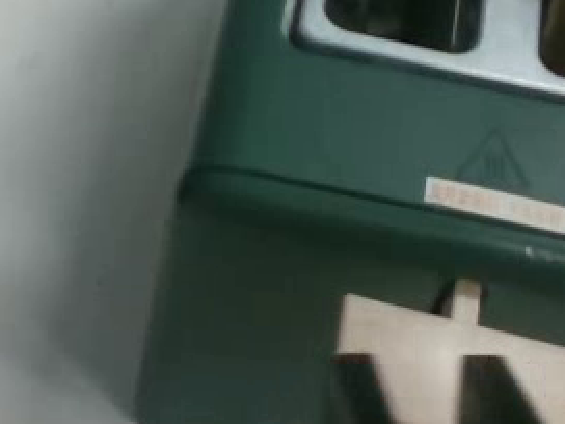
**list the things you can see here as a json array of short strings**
["green toaster", "silver slot surround", "pale flat piece on a short stem", "pale strip with reddish print", "dark gripper fingertips", "light grey surface"]

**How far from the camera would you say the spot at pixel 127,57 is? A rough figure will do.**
471 mm

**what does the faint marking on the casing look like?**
a triangle with wavy lines inside

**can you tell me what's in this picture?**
a blurry close-up of a green toaster with a silver slot surround and a pale flat piece at its front, with dark gripper fingertips at the bottom edge.

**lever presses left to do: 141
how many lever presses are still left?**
141 presses

